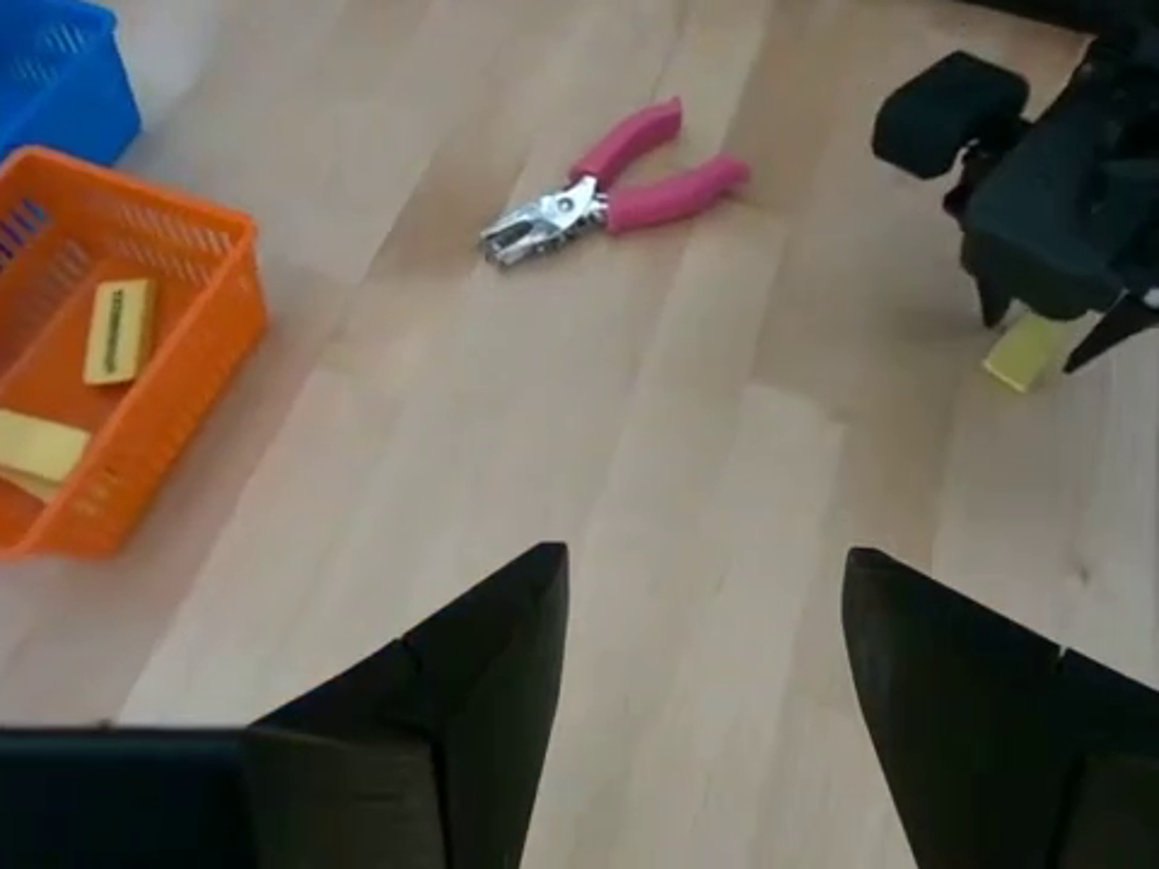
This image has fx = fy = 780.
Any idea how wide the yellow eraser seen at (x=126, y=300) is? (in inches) 1.0 inches.
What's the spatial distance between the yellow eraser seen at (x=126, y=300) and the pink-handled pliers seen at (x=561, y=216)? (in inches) 7.9 inches.
